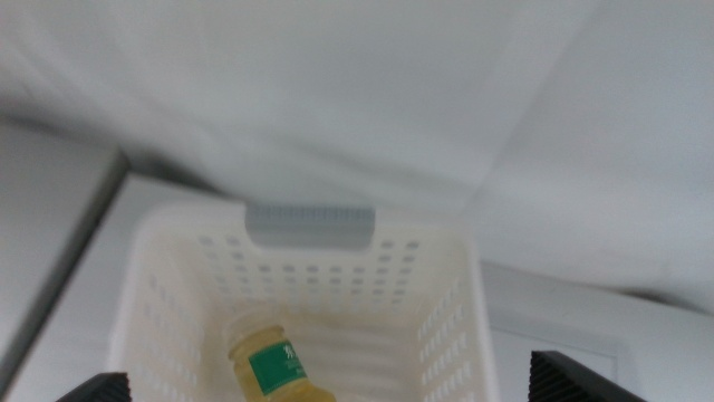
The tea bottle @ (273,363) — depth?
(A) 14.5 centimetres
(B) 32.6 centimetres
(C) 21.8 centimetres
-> B
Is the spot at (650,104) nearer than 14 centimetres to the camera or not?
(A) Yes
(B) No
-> B
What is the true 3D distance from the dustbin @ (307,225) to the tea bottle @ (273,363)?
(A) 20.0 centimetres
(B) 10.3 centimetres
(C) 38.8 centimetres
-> B
